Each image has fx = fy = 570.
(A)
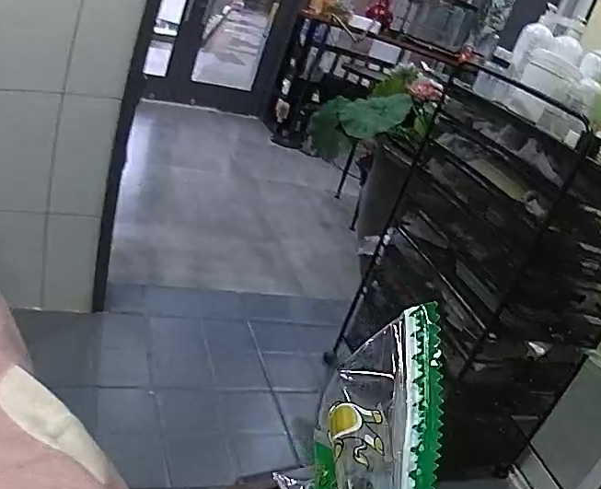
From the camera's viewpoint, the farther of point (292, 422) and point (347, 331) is point (347, 331).
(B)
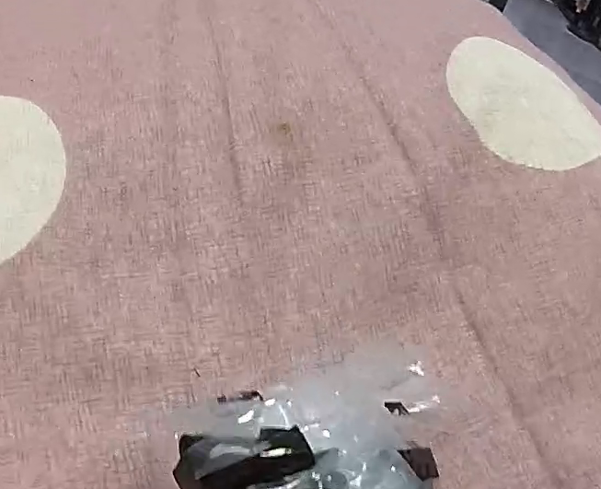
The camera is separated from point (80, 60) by 0.18 m.
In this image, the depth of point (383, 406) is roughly 0.11 m.
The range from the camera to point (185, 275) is 0.15 m.
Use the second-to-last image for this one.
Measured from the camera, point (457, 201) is 1.19 m away.
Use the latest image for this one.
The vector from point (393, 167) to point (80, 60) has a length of 0.12 m.
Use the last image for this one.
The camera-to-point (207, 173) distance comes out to 0.17 m.
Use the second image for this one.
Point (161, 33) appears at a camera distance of 0.20 m.
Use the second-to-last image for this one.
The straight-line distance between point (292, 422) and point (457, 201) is 0.63 m.
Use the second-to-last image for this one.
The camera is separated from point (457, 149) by 1.20 m.
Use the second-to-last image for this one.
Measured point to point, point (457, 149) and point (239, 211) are 1.59 m apart.
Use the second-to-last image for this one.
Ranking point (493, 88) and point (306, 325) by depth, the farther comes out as point (306, 325).
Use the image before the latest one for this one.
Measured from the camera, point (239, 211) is 2.67 m away.
